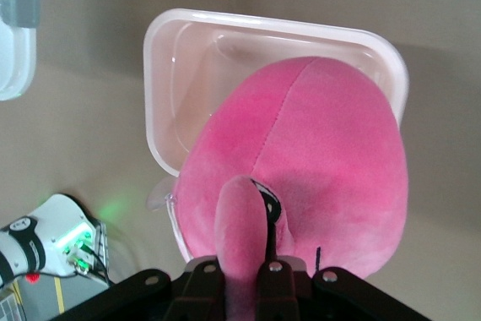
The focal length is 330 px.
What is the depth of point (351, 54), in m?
0.43
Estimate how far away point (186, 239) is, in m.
0.17
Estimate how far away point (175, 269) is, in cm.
76.8
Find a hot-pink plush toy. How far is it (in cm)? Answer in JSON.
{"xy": [308, 129], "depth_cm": 17.9}
